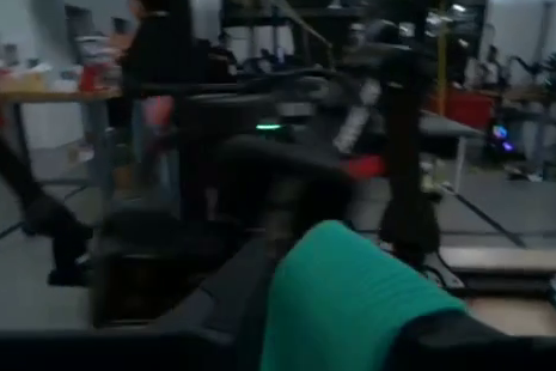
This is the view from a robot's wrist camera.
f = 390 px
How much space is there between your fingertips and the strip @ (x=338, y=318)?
The gap is 3.3 cm.

